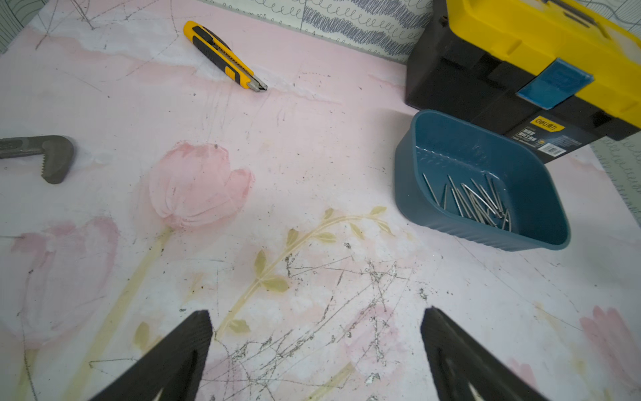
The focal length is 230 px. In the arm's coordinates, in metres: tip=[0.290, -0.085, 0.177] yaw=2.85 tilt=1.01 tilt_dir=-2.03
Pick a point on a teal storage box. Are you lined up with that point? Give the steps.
Teal storage box: at (444, 146)
Going straight down, the gripper lands at: (275, 328)
Gap right in the picture ≈ 0.255 m
Gap up in the picture ≈ 0.250 m
Picture right, in the arm's axes = (cos(yaw), sin(yaw)) = (cos(2.85), sin(2.85)) = (-0.958, 0.287)
Picture up, in the arm's axes = (-sin(yaw), cos(yaw)) = (-0.287, -0.958)
Move = gap right × picture right + gap up × picture up = 0.255 × (-0.958, 0.287) + 0.250 × (-0.287, -0.958) = (-0.316, -0.166) m
Goal = tip + move = (0.290, -0.085) + (-0.316, -0.166) = (-0.026, -0.251) m
Distance to move = √((-0.316)² + (-0.166)²) = 0.357 m
Lined up (within 0.02 m)? 0.357 ≥ 0.02, so no
